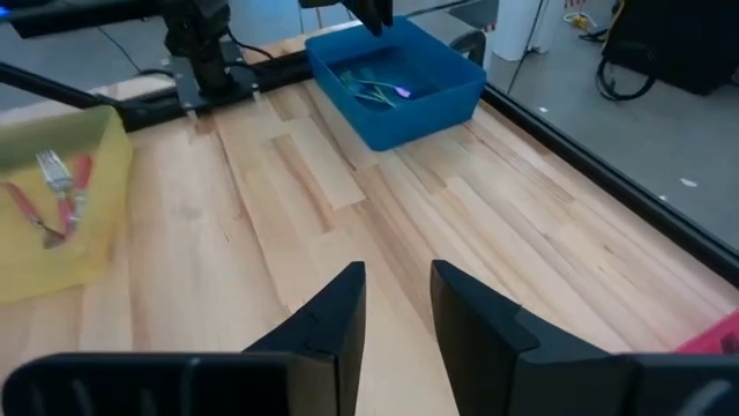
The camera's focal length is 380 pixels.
What's the distance from the claw tips to the yellow tray at (x=39, y=270) (cm)? 41.7 centimetres
